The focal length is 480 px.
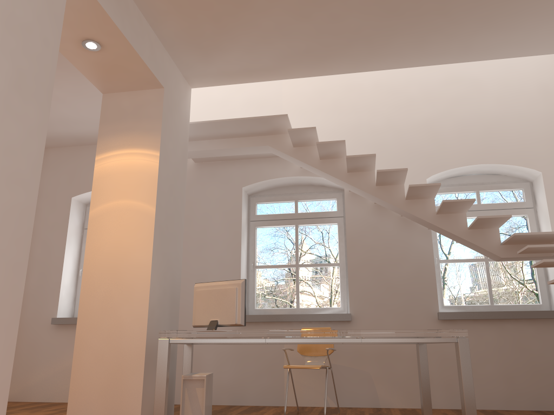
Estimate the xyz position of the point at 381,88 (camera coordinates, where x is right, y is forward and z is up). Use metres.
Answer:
(1.36, 6.26, 1.55)

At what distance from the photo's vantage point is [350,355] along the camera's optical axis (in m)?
5.40

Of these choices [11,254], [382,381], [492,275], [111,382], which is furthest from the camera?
[492,275]

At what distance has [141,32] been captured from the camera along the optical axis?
4099 mm

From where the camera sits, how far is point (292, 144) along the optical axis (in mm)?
5520

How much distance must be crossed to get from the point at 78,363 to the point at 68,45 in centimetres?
260

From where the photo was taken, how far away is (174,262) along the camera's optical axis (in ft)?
15.0

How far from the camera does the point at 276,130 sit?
18.0ft

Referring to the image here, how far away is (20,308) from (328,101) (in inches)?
187

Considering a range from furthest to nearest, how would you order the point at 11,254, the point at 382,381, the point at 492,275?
the point at 492,275
the point at 382,381
the point at 11,254

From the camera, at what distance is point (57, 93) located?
5.41 metres

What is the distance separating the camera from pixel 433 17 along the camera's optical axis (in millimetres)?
4179

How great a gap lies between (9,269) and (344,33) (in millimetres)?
3383

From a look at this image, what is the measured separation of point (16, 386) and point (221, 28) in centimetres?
500

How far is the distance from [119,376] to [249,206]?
3.11 m

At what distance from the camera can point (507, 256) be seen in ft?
15.7

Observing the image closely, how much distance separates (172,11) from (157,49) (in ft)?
1.48

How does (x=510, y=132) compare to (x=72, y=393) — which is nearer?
(x=72, y=393)

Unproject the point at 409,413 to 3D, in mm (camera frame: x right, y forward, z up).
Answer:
(1312, 4740, -2039)

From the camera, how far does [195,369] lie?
5.65 m

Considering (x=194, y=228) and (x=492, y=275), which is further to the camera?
(x=492, y=275)

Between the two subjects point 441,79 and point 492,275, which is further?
point 492,275

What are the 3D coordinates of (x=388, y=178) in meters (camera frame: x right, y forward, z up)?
(1.15, 4.96, 0.31)
